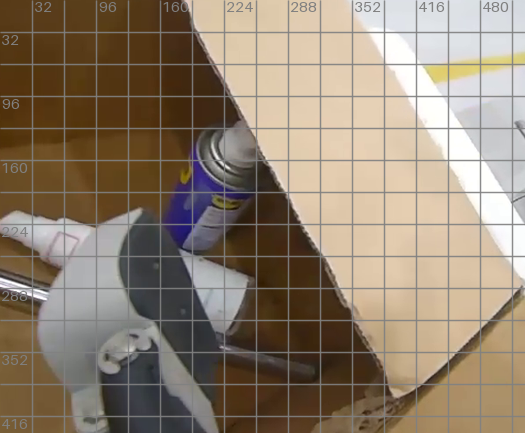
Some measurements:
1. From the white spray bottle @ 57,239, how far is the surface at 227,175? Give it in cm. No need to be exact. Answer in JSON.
{"result_cm": 10}
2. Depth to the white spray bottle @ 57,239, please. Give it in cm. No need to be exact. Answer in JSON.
{"result_cm": 27}
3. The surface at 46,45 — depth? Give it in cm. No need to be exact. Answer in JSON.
{"result_cm": 24}
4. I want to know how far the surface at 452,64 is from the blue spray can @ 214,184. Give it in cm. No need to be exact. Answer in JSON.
{"result_cm": 226}
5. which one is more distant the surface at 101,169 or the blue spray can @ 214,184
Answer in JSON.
{"result": "surface at 101,169"}
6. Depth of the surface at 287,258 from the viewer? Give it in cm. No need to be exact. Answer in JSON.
{"result_cm": 32}
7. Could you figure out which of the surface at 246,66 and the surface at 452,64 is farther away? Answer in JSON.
{"result": "surface at 452,64"}
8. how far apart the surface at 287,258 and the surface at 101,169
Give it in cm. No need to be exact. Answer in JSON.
{"result_cm": 14}
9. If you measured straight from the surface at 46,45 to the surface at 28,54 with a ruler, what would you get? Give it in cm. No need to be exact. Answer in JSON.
{"result_cm": 1}
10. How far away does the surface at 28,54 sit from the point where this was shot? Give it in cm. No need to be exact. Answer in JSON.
{"result_cm": 25}
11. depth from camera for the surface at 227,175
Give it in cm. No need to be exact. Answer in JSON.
{"result_cm": 24}
